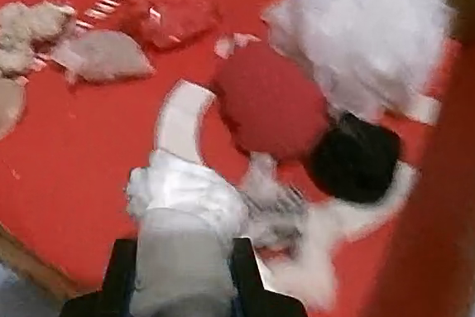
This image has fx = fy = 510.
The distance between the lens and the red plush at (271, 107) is 23.7 centimeters.
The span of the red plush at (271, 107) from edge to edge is 4.7 centimeters.
